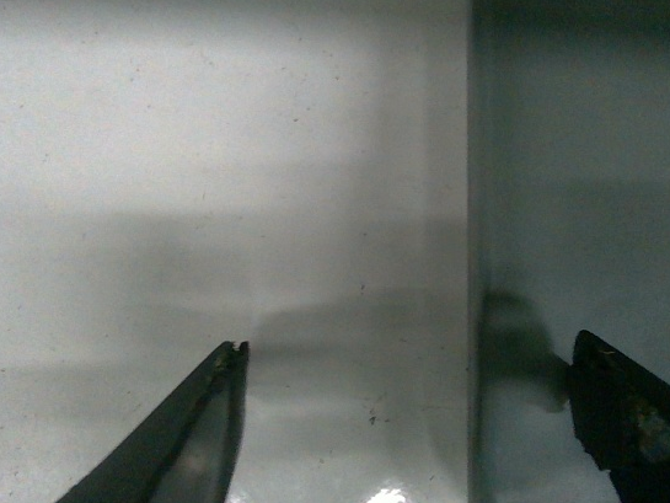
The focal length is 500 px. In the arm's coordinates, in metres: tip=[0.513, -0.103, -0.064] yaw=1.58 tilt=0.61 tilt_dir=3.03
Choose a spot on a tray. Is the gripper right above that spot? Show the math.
Tray: pixel (606, 185)
Where the gripper would land: (403, 353)
Offset right in the picture ≈ 0.047 m
Offset up in the picture ≈ 0.035 m
Picture right, in the arm's axes = (cos(yaw), sin(yaw)) = (cos(1.58), sin(1.58)) = (-0.009, 1.000)
Picture up, in the arm's axes = (-sin(yaw), cos(yaw)) = (-1.000, -0.009)
Move = offset right * picture right + offset up * picture up = 0.047 * (-0.009, 1.000) + 0.035 * (-1.000, -0.009) = (-0.035, 0.047) m
Target = tip + move = (0.513, -0.103) + (-0.035, 0.047) = (0.478, -0.056) m
Distance to move = sqrt((-0.035)^2 + 0.047^2) = 0.059 m
Lined up (within 0.02 m)? 0.059 >= 0.02, so no
